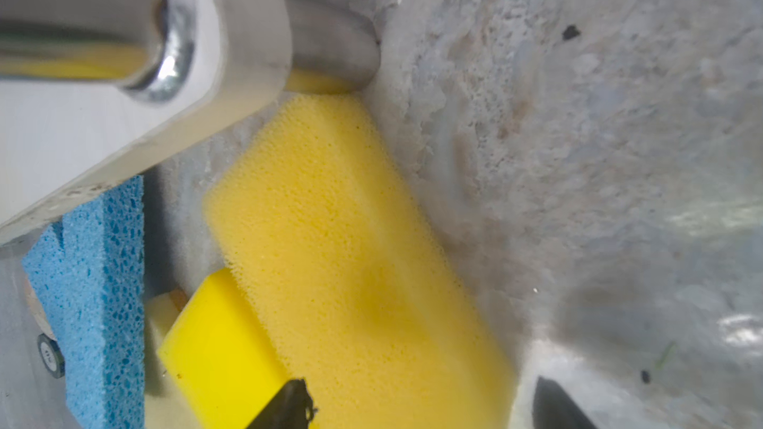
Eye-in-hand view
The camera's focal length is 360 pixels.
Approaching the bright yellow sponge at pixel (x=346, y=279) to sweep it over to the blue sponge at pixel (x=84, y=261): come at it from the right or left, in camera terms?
Right

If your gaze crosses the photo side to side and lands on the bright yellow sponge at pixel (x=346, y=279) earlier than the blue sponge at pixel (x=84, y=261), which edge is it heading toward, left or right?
Left

